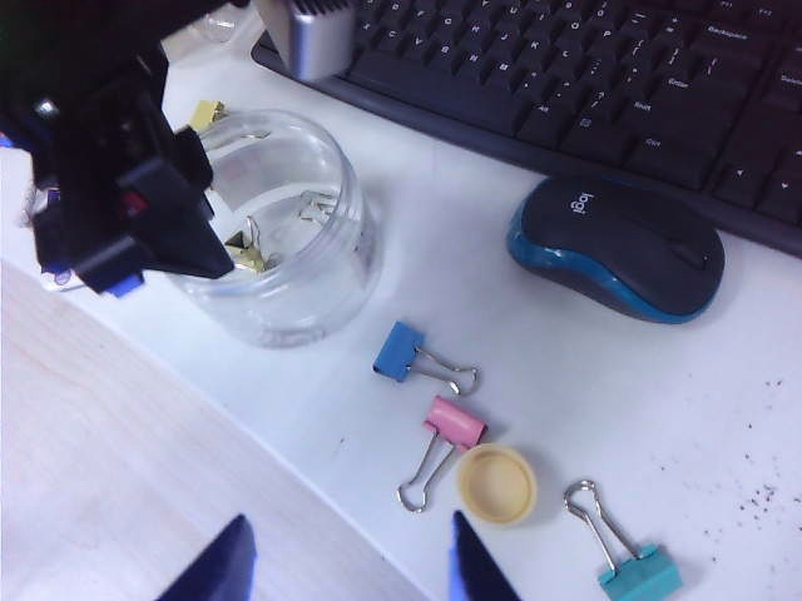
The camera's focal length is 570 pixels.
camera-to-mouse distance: 24.9 centimeters
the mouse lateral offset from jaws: 9.7 centimeters right
